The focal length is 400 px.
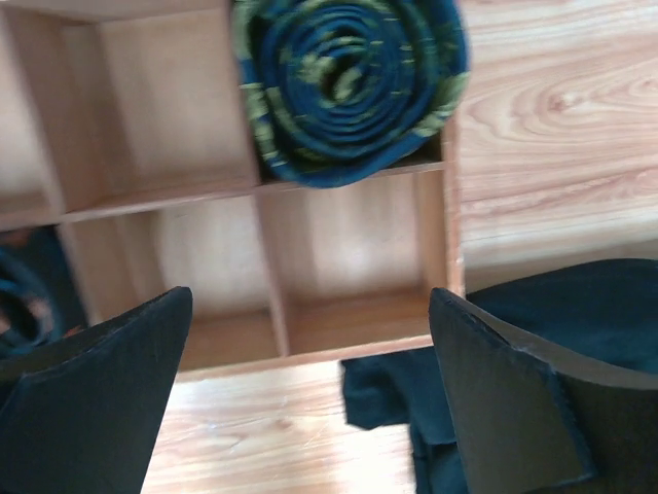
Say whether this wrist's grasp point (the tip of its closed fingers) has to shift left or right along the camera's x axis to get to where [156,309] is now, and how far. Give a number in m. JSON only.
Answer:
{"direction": "left", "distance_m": 0.045}

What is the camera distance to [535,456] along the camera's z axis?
75 mm

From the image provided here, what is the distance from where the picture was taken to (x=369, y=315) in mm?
221

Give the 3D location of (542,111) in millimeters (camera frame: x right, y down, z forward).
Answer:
(116, -71, 213)

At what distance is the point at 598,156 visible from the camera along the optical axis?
222mm

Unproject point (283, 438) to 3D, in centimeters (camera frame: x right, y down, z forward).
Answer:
(-2.9, 13.1, 26.8)

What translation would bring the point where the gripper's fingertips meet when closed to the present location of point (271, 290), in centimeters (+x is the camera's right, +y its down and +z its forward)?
(-2.1, 0.4, 5.2)

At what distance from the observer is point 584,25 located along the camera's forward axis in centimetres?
20.2

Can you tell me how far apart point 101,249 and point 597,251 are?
279 millimetres

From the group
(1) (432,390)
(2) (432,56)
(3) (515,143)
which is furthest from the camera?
(3) (515,143)

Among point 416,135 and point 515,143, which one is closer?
point 416,135

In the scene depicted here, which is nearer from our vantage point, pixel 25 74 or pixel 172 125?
pixel 25 74

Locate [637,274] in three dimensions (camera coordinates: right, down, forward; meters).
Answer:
(0.165, 0.016, 0.210)

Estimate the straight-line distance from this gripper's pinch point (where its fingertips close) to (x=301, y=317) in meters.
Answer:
0.084

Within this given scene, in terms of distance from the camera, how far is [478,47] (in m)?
0.202

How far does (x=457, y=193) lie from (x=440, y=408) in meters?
0.105

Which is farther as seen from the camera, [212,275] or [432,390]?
[212,275]

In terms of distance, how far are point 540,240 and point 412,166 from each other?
0.361 feet

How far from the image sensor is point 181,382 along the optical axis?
0.666ft

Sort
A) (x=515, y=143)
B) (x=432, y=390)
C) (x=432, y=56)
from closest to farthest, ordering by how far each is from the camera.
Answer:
(x=432, y=56)
(x=432, y=390)
(x=515, y=143)

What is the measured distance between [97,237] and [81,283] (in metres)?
0.026

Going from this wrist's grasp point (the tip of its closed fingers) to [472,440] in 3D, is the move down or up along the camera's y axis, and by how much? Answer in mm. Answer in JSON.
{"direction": "down", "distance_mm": 33}

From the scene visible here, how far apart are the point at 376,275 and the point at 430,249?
3.4 centimetres

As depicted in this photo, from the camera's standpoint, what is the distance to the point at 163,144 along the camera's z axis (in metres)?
0.206

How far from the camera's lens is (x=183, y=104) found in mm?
199

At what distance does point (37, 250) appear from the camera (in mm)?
167

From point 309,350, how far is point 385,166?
0.314 feet
